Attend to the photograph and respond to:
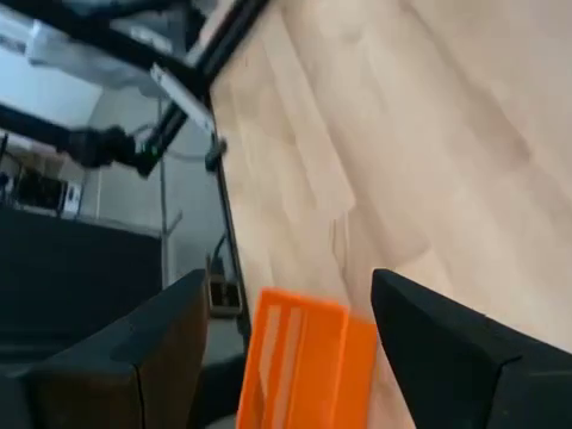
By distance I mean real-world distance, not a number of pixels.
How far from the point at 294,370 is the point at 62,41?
100.9 cm

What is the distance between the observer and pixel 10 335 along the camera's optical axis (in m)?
1.749

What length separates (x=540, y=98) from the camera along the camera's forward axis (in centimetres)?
28.4

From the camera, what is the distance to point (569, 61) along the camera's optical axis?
0.905 ft

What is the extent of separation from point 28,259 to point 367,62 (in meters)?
2.251

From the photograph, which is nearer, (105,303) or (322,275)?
(322,275)

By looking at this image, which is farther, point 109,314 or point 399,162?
point 109,314

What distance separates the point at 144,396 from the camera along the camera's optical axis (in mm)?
59

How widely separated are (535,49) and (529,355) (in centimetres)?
30.6

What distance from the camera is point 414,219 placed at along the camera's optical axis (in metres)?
0.335

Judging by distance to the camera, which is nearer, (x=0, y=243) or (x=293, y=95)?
(x=293, y=95)

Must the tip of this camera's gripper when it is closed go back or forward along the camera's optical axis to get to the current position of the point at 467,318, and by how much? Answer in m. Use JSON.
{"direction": "back", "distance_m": 0.033}

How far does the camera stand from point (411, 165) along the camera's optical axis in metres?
0.350

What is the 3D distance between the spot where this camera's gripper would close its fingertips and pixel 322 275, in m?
0.295

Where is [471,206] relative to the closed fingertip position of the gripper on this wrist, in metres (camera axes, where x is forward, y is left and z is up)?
(0.193, -0.137, 0.025)

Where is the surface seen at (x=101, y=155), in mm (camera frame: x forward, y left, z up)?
(783, 386, 123)

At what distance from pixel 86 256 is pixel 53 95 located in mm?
3075

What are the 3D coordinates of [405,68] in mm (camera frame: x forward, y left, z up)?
(380, -114, 140)

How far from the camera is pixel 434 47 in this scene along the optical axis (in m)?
0.361

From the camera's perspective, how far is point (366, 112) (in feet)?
1.329

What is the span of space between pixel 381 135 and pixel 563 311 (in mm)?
208

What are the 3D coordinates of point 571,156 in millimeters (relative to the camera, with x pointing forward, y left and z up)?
(262, -183, 37)

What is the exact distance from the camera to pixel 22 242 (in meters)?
2.077

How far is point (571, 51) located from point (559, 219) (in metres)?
0.117

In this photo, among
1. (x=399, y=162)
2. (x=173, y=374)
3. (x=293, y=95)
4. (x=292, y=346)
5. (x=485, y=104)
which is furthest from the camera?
(x=293, y=95)

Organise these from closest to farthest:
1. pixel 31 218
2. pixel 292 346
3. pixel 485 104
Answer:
pixel 485 104 < pixel 292 346 < pixel 31 218

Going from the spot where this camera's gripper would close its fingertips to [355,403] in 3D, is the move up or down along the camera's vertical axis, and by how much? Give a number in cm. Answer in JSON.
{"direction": "down", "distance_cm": 13.1}
